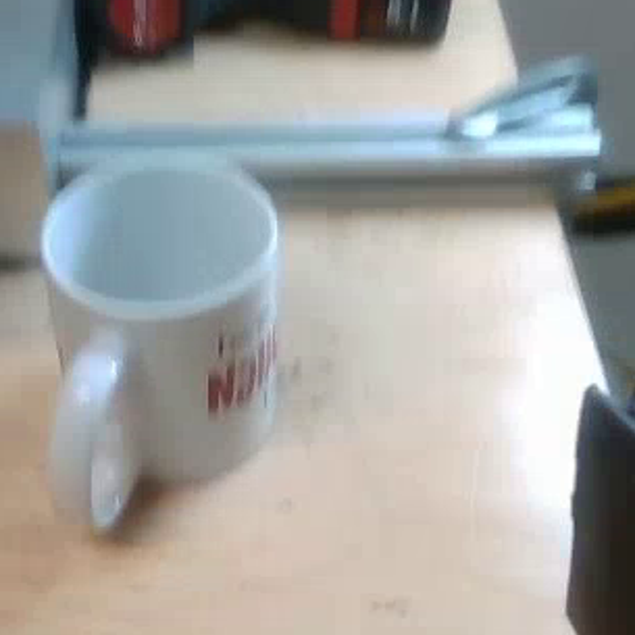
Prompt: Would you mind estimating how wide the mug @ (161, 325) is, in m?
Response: Something like 0.076 m.

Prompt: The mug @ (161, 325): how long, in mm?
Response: 116 mm.

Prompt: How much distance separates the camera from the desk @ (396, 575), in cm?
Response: Its depth is about 43.3 cm.

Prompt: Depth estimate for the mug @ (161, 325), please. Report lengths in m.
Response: Close to 0.405 m.

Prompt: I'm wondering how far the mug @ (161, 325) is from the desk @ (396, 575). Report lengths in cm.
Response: Close to 12.1 cm.

